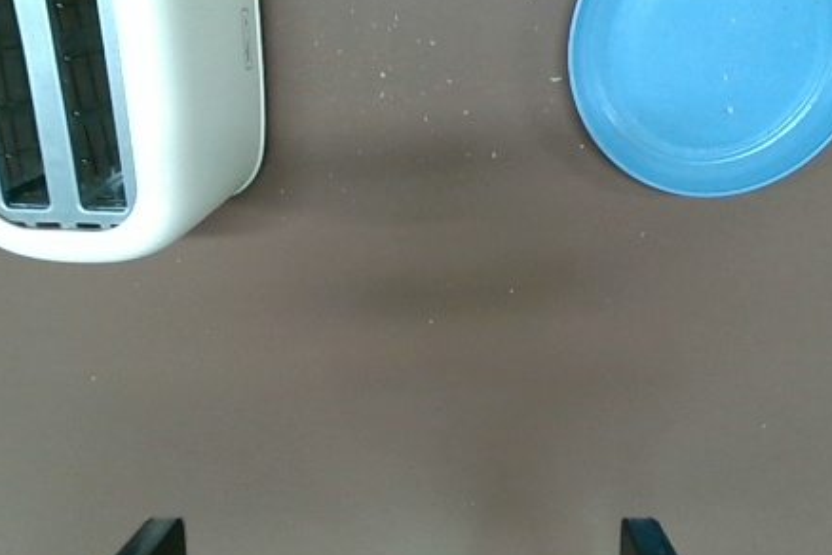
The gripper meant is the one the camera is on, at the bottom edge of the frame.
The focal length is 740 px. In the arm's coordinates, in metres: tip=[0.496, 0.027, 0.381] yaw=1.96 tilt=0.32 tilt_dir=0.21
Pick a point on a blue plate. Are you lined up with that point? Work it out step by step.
Blue plate: at (726, 33)
Spot straight below the gripper: (468, 129)
Error right in the picture ~ 0.171 m
Error up in the picture ~ 0.065 m
Picture right, in the arm's axes = (cos(yaw), sin(yaw)) = (cos(1.96), sin(1.96)) = (-0.379, 0.925)
Picture up, in the arm's axes = (-sin(yaw), cos(yaw)) = (-0.925, -0.379)
Move = error right * picture right + error up * picture up = 0.171 * (-0.379, 0.925) + 0.065 * (-0.925, -0.379) = (-0.125, 0.134) m
Goal = tip + move = (0.496, 0.027) + (-0.125, 0.134) = (0.371, 0.161) m
Distance to move = sqrt((-0.125)**2 + 0.134**2) = 0.183 m
Lined up (within 0.02 m)? 0.183 >= 0.02, so no
